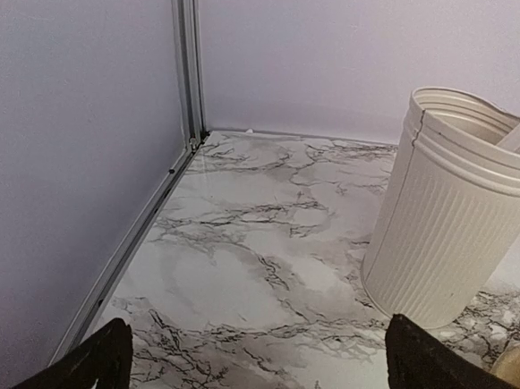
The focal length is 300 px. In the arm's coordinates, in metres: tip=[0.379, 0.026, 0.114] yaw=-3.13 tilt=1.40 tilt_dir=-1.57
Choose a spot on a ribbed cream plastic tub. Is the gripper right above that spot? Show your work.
Ribbed cream plastic tub: pixel (447, 219)
Spot straight below the gripper: below the picture
Error right in the picture ~ 0.106 m
Error up in the picture ~ 0.060 m
Picture right, in the arm's axes = (cos(yaw), sin(yaw)) = (cos(-3.13), sin(-3.13)) = (-1.000, -0.012)
Picture up, in the arm's axes = (-sin(yaw), cos(yaw)) = (0.012, -1.000)
Move = error right * picture right + error up * picture up = 0.106 * (-1.000, -0.012) + 0.060 * (0.012, -1.000) = (-0.105, -0.061) m
Target = tip + move = (0.379, 0.026) + (-0.105, -0.061) = (0.274, -0.035) m
Length of the move = sqrt((-0.105)**2 + (-0.061)**2) = 0.121 m
Lined up (within 0.02 m)? 0.121 >= 0.02, so no
